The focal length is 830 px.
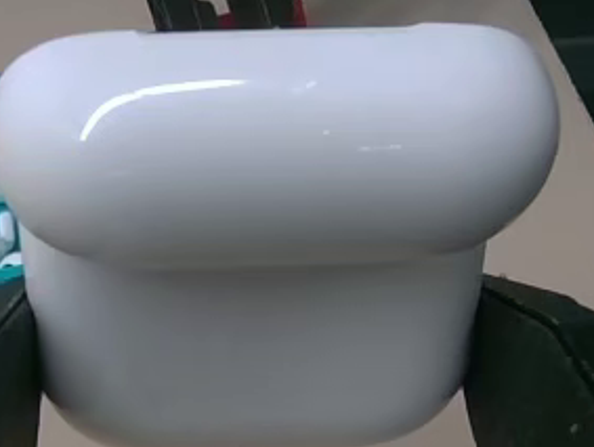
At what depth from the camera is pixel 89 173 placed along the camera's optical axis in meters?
0.067

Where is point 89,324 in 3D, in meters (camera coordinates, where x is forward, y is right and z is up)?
(0.082, -0.021, -0.010)

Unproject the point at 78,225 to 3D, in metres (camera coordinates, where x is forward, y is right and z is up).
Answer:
(0.068, -0.019, 0.000)

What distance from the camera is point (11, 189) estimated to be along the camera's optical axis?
0.233ft

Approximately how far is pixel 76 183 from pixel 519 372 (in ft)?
0.156

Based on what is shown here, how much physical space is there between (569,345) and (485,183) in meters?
0.017

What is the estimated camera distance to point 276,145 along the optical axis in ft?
0.226

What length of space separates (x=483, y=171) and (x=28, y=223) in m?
0.040

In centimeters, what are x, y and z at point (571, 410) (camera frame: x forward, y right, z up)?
(7.5, 2.4, -1.6)

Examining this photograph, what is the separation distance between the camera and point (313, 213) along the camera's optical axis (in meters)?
0.071

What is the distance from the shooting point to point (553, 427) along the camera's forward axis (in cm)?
7.8

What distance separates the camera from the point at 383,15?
1.184 ft

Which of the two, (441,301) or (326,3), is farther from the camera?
(326,3)

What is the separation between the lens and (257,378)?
0.087 m

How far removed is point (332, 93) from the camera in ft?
0.232

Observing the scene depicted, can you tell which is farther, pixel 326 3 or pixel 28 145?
pixel 326 3

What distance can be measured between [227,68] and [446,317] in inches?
1.39

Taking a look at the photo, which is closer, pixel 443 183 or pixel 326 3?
pixel 443 183

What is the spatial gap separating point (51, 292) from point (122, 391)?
0.044ft

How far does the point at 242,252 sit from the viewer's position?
73 mm
